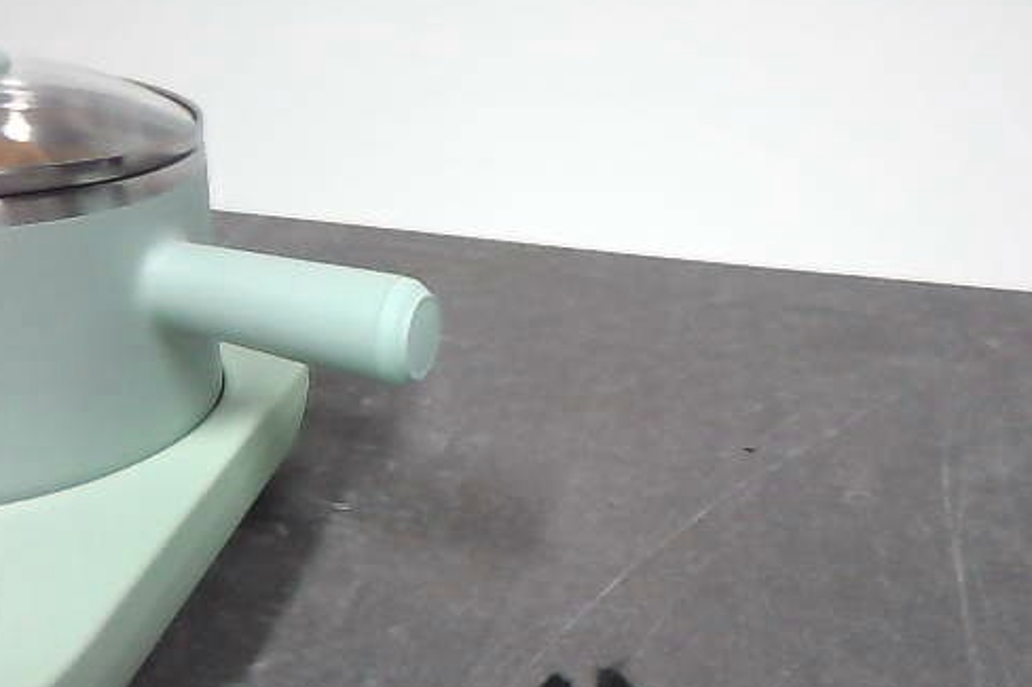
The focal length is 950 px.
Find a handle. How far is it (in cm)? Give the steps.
Position in the image: (347, 320)
Opposite edges: (142, 278), (439, 337)
Size in pixels = √((439 - 142)² + (337 - 278)²) = 303 px
True size ≈ 8.6 cm
Distance = focal length × true size / size in pixels = 950 × 8.6 / 303 = 27.0 cm
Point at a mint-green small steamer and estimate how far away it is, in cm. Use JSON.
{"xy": [100, 383], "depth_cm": 27.8}
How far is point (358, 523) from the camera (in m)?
0.38
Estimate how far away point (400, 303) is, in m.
0.26
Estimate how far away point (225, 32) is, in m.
0.67
